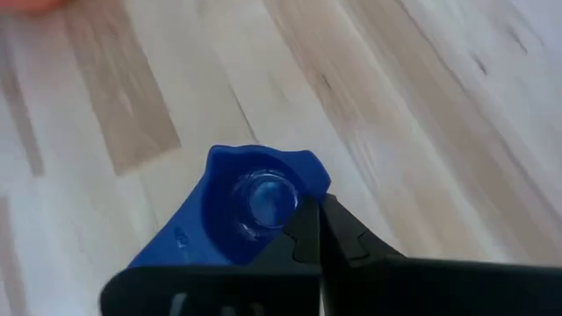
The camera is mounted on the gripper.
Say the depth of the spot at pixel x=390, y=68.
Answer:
Looks like 173 mm.
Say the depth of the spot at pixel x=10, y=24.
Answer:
Looks like 212 mm.
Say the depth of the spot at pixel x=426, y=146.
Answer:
Looks like 161 mm.
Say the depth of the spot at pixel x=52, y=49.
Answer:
Looks like 203 mm.
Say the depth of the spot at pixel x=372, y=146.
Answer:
Looks like 165 mm.
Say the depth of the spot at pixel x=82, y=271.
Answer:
Looks like 170 mm.
